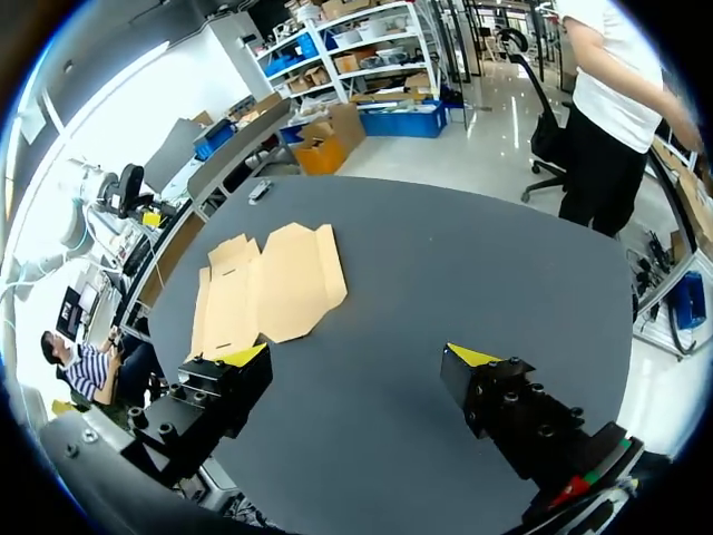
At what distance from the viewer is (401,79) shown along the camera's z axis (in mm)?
2134

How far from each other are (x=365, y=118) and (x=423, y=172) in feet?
3.242

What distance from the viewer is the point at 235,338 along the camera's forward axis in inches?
15.88

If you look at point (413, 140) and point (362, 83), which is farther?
point (362, 83)

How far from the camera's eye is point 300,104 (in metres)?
2.914

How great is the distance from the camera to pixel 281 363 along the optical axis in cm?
34.4

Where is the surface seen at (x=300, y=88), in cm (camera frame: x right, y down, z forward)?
(-77.4, -235.2, 235.0)

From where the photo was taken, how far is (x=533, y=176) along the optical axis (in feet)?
4.200

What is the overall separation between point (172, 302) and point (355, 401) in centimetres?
65.0

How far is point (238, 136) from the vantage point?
1.578m

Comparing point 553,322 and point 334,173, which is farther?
point 334,173

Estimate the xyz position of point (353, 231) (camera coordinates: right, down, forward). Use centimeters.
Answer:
(-1.1, -7.1, 45.0)

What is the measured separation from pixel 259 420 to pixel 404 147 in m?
2.177

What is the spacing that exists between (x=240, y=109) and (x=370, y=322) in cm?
351.3

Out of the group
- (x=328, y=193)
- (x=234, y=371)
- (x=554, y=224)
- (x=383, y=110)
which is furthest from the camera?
(x=383, y=110)

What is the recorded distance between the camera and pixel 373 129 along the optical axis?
2.133 metres

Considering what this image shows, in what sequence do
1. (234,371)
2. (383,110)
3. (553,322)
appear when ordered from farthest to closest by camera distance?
(383,110) → (553,322) → (234,371)

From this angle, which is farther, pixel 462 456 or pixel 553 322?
pixel 553 322

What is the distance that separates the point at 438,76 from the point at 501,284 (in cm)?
236.7

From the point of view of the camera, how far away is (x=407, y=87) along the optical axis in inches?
76.28

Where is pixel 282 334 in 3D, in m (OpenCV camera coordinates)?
(-0.130, 0.113, 0.372)

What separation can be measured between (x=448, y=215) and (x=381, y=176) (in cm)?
150.7

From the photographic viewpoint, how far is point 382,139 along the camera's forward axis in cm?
211.8
